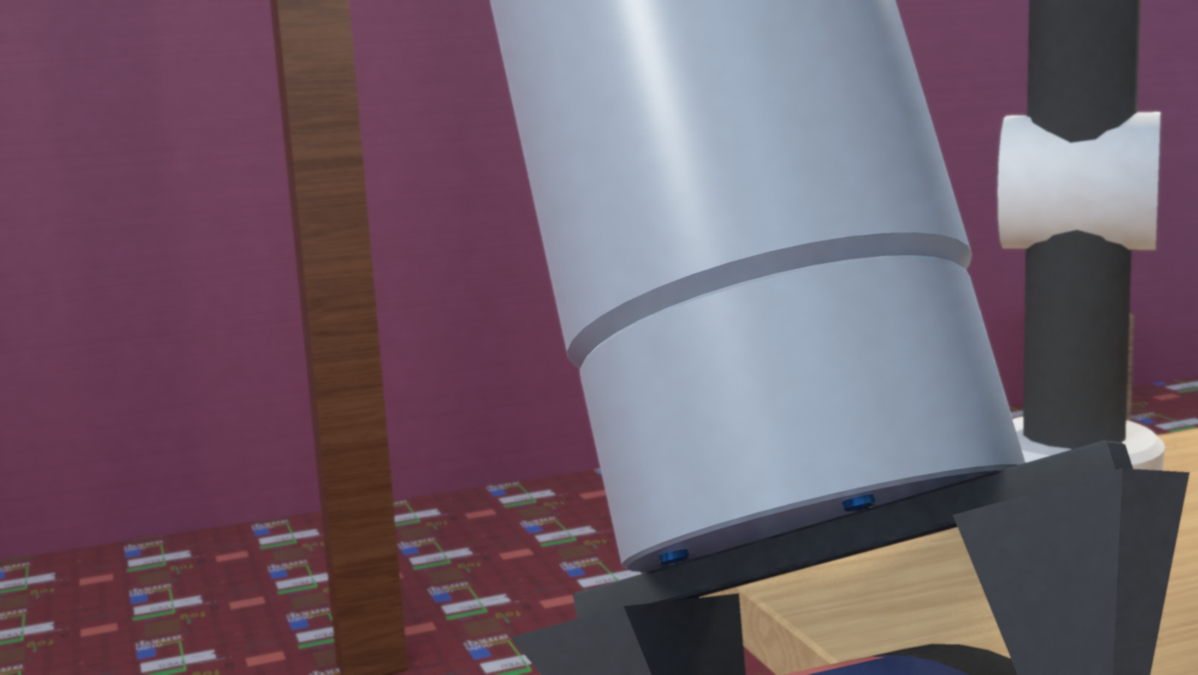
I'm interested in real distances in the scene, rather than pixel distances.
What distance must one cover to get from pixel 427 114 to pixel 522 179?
25.5 cm

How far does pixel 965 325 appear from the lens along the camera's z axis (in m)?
0.226

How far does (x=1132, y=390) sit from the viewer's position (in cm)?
374.2

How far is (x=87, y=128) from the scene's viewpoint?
9.291 ft

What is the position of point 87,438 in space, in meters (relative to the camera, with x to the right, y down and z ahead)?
(-1.064, 0.209, 2.947)

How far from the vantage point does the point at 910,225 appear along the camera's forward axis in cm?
22.2

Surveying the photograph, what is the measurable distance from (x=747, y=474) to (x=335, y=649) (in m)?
2.252

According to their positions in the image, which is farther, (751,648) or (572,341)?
(751,648)

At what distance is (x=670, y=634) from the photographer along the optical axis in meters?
0.247

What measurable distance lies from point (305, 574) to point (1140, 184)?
2.333 metres

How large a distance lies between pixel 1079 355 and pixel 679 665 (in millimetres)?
498

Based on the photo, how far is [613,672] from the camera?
242mm

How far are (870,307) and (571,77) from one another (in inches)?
2.49

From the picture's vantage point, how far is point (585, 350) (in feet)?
0.788

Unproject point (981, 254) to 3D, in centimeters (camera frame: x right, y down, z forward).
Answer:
(95.8, -20.7, 354.8)

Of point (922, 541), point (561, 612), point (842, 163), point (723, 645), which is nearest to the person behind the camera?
point (842, 163)

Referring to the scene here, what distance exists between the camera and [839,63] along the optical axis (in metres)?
0.227

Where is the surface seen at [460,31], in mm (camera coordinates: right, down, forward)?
(-296, -655, 3030)

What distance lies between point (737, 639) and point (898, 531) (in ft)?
0.165

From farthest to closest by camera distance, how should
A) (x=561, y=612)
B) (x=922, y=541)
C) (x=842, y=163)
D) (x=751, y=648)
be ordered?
(x=561, y=612) > (x=922, y=541) > (x=751, y=648) > (x=842, y=163)

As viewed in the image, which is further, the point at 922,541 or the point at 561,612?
the point at 561,612

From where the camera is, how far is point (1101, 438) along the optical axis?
699mm
